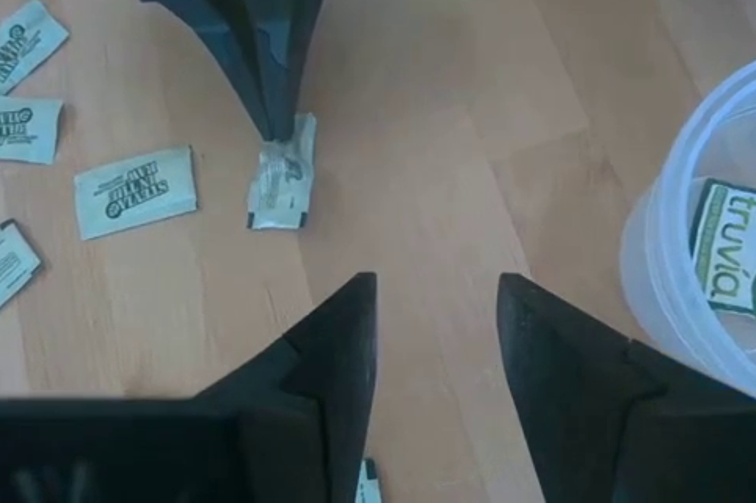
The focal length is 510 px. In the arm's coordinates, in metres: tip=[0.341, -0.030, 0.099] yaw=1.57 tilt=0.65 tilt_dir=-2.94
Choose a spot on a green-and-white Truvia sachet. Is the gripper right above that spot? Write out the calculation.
Green-and-white Truvia sachet: pixel (750, 246)
Where the gripper would land: (446, 334)
Offset right in the image ≈ 0.120 m
Offset up in the image ≈ 0.032 m
Image right, in the arm's axes = (cos(yaw), sin(yaw)) = (cos(1.57), sin(1.57)) = (0.001, 1.000)
Image up, in the arm's axes = (-sin(yaw), cos(yaw)) = (-1.000, 0.001)
Move = offset right * image right + offset up * image up = 0.120 * (0.001, 1.000) + 0.032 * (-1.000, 0.001) = (-0.032, 0.120) m
Target = tip + move = (0.341, -0.030) + (-0.032, 0.120) = (0.309, 0.090) m
Length of the move = sqrt((-0.032)^2 + 0.120^2) = 0.124 m
Lined up (within 0.02 m)? 0.124 >= 0.02, so no
